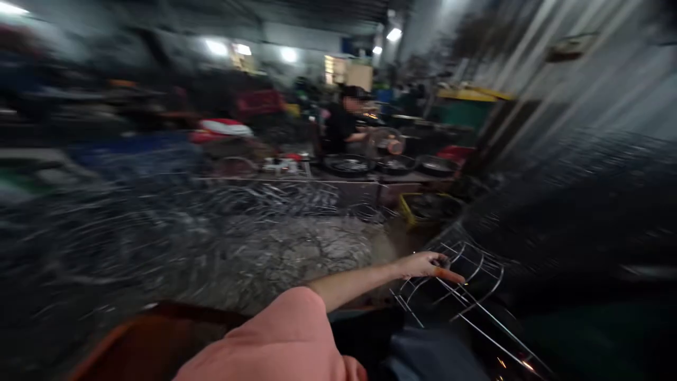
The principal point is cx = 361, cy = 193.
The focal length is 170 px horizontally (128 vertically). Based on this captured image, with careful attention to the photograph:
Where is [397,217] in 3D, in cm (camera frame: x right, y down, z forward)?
(26.5, 23.8, 124.5)

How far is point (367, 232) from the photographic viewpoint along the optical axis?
112.0 cm

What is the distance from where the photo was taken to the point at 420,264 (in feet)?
1.07

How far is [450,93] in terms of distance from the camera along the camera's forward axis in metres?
1.25

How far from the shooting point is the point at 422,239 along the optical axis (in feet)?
4.16

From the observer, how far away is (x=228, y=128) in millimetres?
1664

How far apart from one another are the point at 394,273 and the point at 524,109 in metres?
1.84

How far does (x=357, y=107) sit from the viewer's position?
1.43 meters

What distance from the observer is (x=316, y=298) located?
0.929ft

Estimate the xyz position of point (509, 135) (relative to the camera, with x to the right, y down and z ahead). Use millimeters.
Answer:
(1236, -652, 1409)

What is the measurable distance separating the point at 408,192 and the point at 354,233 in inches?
25.41

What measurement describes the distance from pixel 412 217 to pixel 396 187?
339mm

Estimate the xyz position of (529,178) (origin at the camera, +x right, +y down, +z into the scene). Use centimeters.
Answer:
(68.9, -8.0, 68.8)

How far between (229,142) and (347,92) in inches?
43.91

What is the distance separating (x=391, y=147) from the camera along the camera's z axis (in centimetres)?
97.1

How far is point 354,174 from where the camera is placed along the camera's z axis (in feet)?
4.46
